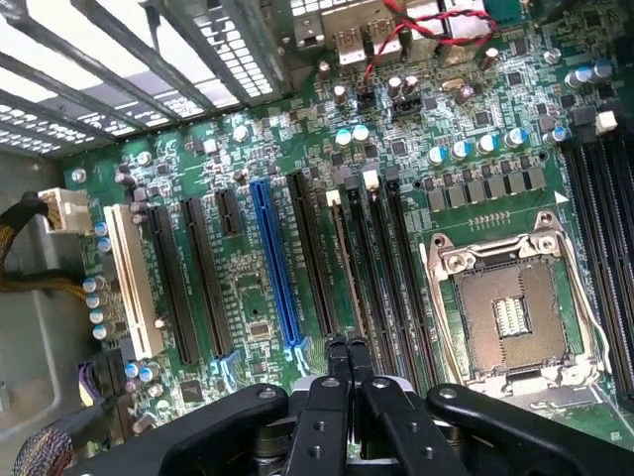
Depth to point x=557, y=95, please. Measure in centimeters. About 20.1 cm.
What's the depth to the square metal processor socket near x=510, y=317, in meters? About 0.204 m.
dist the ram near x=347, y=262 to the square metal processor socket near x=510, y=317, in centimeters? About 9.1 cm.
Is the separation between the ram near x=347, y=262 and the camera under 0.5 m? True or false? True.
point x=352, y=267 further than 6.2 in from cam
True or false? True.
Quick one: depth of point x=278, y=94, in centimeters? About 20.8 cm.
